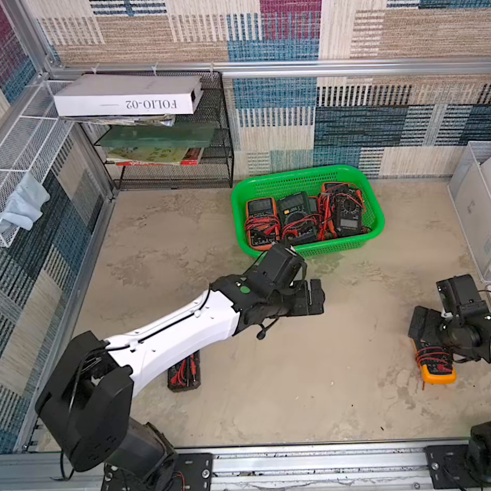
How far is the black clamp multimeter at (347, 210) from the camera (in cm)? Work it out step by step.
Physical size ≈ 11.5 cm
Endpoints: (347, 188), (347, 233)
Size in the image = 233 - 188 = 45 px
Focal length ≈ 400 px
Depth = focal length * physical size / size in the image = 400 * 11.5 / 45 = 102.2 cm
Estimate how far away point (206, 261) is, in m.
1.059
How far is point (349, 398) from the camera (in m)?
0.838
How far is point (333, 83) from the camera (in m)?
1.022
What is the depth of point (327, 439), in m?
0.792
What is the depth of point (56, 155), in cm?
82.5
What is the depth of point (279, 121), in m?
1.107
